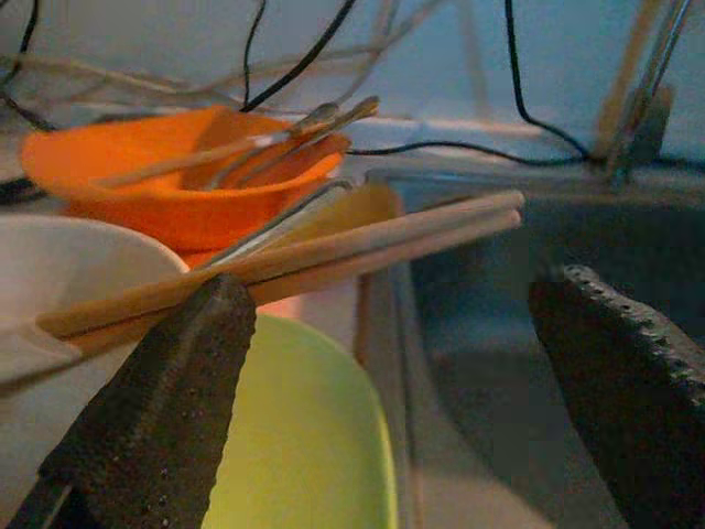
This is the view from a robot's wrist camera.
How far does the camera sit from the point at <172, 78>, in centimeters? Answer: 45
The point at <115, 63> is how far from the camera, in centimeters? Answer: 44
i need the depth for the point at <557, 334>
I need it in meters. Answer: 0.09
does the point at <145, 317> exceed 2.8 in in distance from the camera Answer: Yep.
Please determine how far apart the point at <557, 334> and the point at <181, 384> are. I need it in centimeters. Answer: 7
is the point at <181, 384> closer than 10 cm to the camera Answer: Yep.
